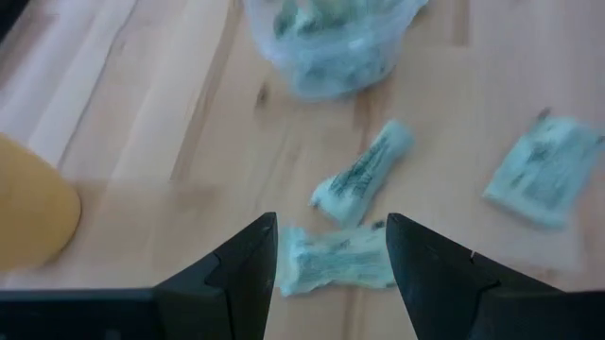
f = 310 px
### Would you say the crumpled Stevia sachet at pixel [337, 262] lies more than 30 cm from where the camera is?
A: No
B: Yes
A

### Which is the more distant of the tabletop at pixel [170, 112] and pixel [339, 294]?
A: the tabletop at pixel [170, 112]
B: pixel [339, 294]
A

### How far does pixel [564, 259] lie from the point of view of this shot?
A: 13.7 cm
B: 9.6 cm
A

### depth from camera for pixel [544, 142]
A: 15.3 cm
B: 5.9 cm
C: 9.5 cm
A

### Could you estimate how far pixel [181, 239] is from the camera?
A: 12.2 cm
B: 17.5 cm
B

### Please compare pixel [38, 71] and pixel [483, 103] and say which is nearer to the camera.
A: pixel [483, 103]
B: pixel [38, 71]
A

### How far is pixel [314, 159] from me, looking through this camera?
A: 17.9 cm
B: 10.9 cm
A

